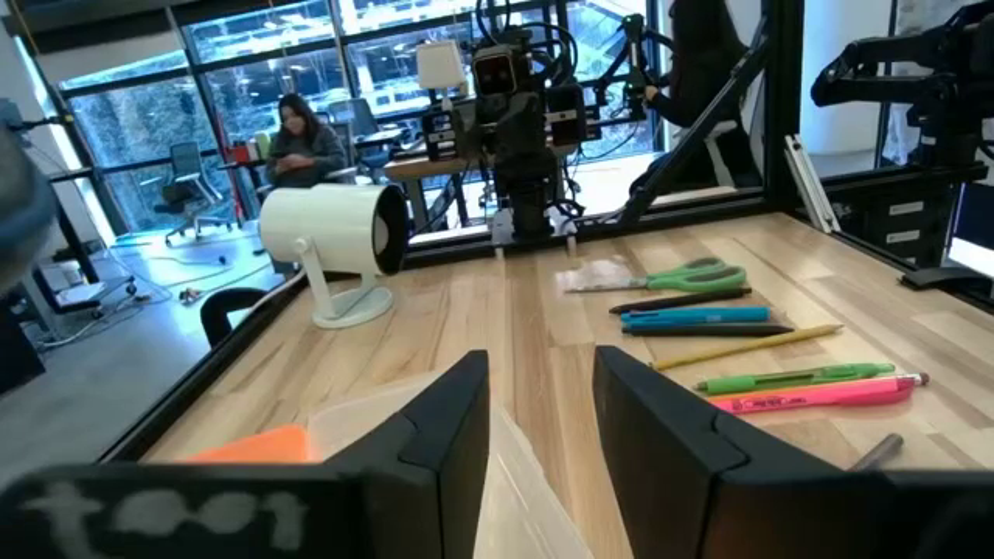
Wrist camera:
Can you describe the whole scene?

A wooden tabletop holds a row of pens, a pencil and green-handled scissors on the right, and a white cylindrical object on a stand on the left. Black gripper jaws fill the foreground. Behind the table are robotic equipment, two people, office chairs and large windows.

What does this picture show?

A gripper's black jaws reach over a wooden table with pens, a pencil, scissors and a white lamp-like object, with robotic equipment and people in the background.

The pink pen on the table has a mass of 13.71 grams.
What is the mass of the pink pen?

The pink pen has a mass of 13.71 grams.

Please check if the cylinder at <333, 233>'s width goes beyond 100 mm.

Yep.

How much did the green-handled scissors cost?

Can't tell from the photo.

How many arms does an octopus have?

An octopus has eight arms.

